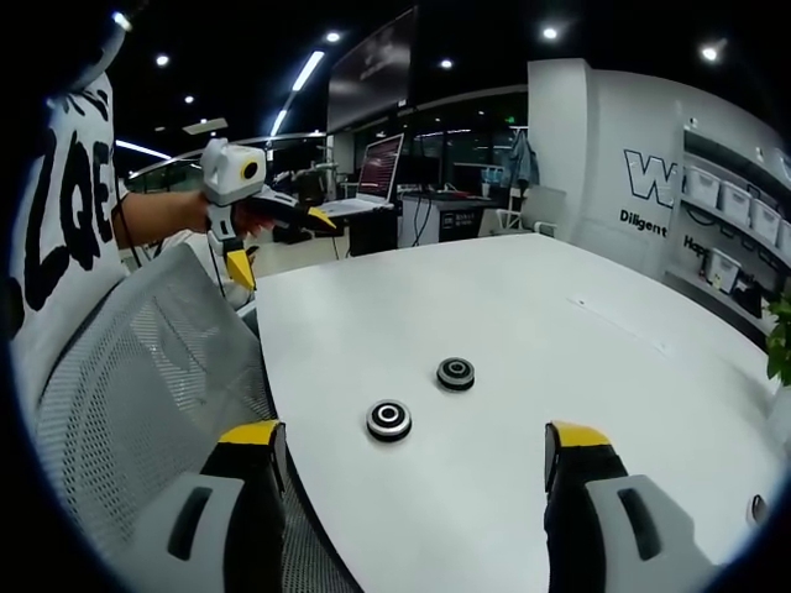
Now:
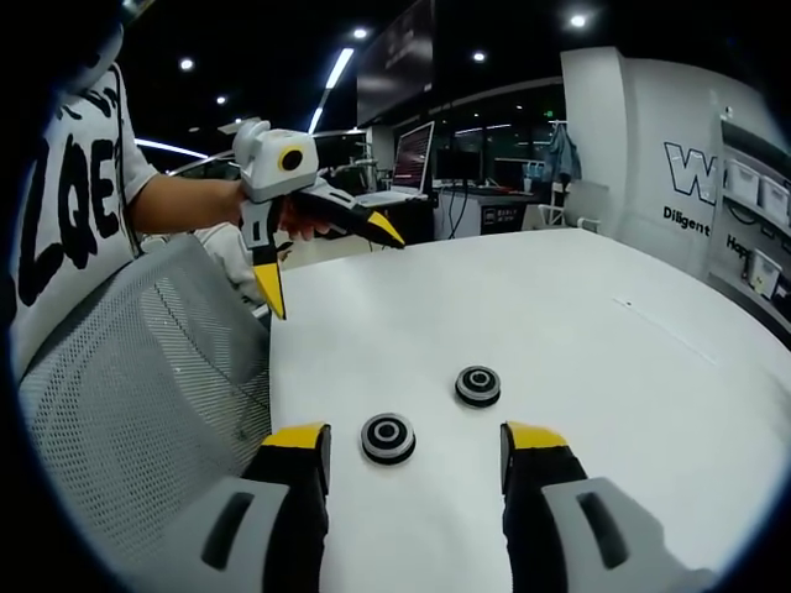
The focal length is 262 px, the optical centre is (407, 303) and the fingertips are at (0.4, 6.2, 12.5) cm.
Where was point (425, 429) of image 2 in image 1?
[416, 411]
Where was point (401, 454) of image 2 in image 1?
[400, 432]
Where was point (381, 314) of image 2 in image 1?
[356, 316]
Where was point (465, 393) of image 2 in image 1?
[445, 379]
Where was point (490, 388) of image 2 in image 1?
[465, 375]
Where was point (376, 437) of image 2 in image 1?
[380, 419]
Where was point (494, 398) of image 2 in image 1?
[470, 383]
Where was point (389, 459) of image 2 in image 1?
[391, 436]
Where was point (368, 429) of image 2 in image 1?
[373, 412]
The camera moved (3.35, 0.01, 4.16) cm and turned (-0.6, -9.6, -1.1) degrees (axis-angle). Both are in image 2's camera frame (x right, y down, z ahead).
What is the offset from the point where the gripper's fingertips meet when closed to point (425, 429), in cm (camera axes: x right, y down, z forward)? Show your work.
Match in image 1: (416, 411)
Lens distortion: small
Without the rotation = (416, 411) rotated by (0.6, 9.6, 1.1) degrees = (458, 410)
Parallax in x = 458 − 425 = 33 px
Pixels from centre = 458 − 407 = 51 px
Depth = (focal length × move right − pixels from centre × move ahead) ÷ parallax = (262 × 3.35 − 51 × 4.16) ÷ 33 = (877.7 − 212.16) ÷ 33 = 665.54 ÷ 33 = 20.2 cm
Right of the camera ≈ 1.5 cm
Down from the camera ≈ 10.6 cm
Offset = (right, down, depth) − fingertips = (1.5, 10.6, 20.2) − (0.4, 6.2, 12.5) = (1.1, 4.4, 7.7) cm
Between the fingers? no
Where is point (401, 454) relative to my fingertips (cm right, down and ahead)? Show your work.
Match in image 1: (400, 432)
Lens distortion: large, but it mostly cancels out here
Without the rotation = (400, 432) rotated by (0.6, 9.6, 1.1) degrees = (442, 430)
Parallax in x = 442 − 401 = 41 px
Pixels from centre = 442 − 407 = 35 px
Depth = (focal length × move right − pixels from centre × move ahead) ÷ parallax = (262 × 3.35 − 35 × 4.16) ÷ 41 = (877.7 − 145.6) ÷ 41 = 732.1 ÷ 41 = 17.9 cm
Right of the camera ≈ -0.5 cm
Down from the camera ≈ 11.6 cm
Offset = (right, down, depth) − fingertips = (-0.5, 11.6, 17.9) − (0.4, 6.2, 12.5) = (-0.9, 5.4, 5.4) cm
Between the fingers? no
